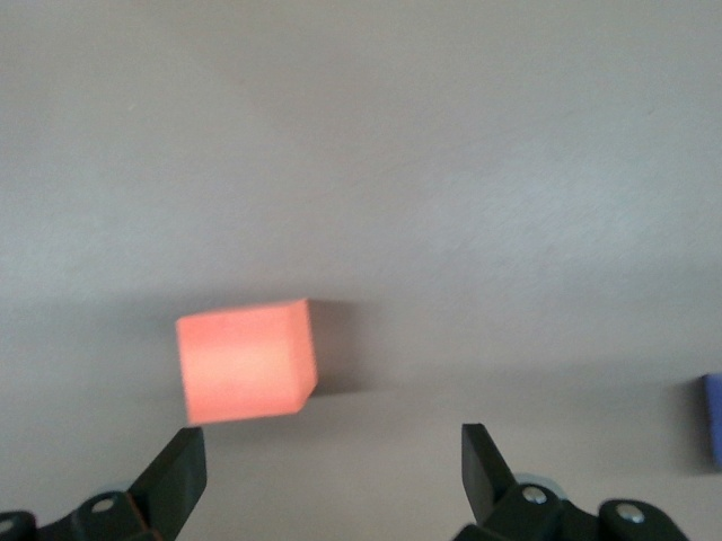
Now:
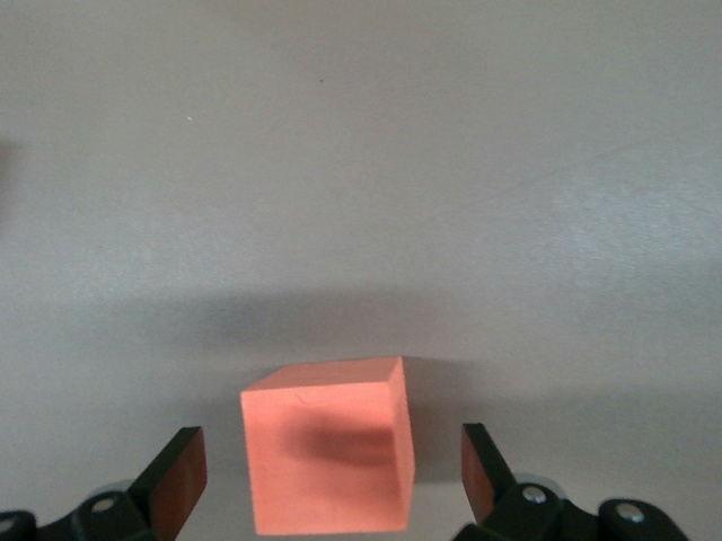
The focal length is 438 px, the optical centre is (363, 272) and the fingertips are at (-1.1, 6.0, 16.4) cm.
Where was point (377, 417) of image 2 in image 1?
[279, 332]
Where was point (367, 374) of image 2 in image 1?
[275, 306]
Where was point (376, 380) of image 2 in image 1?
[281, 306]
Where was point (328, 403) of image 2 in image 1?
[244, 323]
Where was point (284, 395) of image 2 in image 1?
[211, 319]
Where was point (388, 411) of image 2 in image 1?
[287, 329]
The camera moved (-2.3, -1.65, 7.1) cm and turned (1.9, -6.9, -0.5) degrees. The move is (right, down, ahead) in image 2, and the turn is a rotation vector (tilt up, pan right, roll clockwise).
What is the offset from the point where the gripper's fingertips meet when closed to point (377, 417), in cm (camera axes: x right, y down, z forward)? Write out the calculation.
Match in image 1: (279, 332)
Lens distortion: small
Corrected for the turn = (279, 332) rotated by (-1.9, 6.9, 0.5) degrees = (332, 345)
Disparity in y = 345 - 417 = -72 px
Pixels from centre = 345 - 272 = 73 px
Depth = (focal length * move down - pixels from centre * move ahead) / disparity = (438 * (-1.65) - 73 * 7.1) / (-72) = (-722.7 - 518.3) / (-72) = -1241 / (-72) = 17.2 cm
Right of the camera = (x - centre x) * depth / focal length = (377 - 363) * 17.2 / 438 = 0.5 cm
Down from the camera = (y - centre y) * depth / focal length = (417 - 272) * 17.2 / 438 = 5.7 cm
From the fingertips = (right, down, depth) - fingertips = (0.5, 5.7, 17.2) - (-1.1, 6.0, 16.4) = (1.6, -0.3, 0.8) cm
Between the fingers? maybe
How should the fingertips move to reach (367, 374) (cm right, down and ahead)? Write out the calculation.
Match in image 1: (275, 306)
Lens distortion: small
Corrected for the turn = (275, 306) rotated by (-1.9, 6.9, 0.5) degrees = (328, 319)
Disparity in y = 319 - 374 = -55 px
Pixels from centre = 319 - 272 = 47 px
Depth = (focal length * move down - pixels from centre * move ahead) / disparity = (438 * (-1.65) - 47 * 7.1) / (-55) = (-722.7 - 333.7) / (-55) = -1056.4 / (-55) = 19.2 cm
Right of the camera = (x - centre x) * depth / focal length = (367 - 363) * 19.2 / 438 = 0.2 cm
Down from the camera = (y - centre y) * depth / focal length = (374 - 272) * 19.2 / 438 = 4.5 cm
From the fingertips = (right, down, depth) - fingertips = (0.2, 4.5, 19.2) - (-1.1, 6.0, 16.4) = (1.3, -1.5, 2.8) cm
Between the fingers? no
